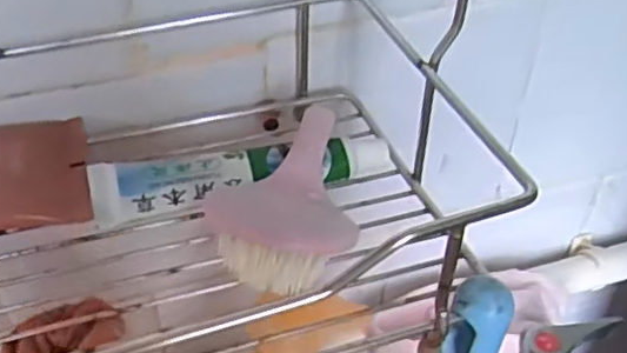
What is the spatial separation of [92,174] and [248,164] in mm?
65

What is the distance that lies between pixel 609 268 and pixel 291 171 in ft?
1.022

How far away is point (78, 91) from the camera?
1.098ft

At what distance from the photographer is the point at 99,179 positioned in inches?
12.29

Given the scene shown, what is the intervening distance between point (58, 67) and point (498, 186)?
0.286 meters

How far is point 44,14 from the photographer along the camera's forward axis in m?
0.307

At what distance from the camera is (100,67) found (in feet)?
1.084

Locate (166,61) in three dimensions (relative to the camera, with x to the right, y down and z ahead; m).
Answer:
(-0.065, -0.051, 0.337)

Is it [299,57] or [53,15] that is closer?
[53,15]

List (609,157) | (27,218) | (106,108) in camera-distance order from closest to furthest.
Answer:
(27,218) < (106,108) < (609,157)

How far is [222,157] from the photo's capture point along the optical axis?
0.318 metres

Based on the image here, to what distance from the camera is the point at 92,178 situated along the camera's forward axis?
0.313 meters

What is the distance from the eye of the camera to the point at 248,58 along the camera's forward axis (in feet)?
1.158

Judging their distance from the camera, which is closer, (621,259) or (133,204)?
(133,204)

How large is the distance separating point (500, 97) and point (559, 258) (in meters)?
0.172

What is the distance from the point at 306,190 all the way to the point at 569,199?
0.282 metres

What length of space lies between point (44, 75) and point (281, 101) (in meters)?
0.110

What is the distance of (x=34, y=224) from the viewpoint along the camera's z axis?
0.983ft

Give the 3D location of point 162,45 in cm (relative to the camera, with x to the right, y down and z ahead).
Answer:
(-6.6, -5.7, 33.2)

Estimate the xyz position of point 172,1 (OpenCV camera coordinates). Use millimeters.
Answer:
(-60, -74, 322)

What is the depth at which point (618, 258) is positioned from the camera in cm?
53.5

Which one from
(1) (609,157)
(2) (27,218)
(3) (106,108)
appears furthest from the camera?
(1) (609,157)

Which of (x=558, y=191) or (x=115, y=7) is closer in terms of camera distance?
(x=115, y=7)
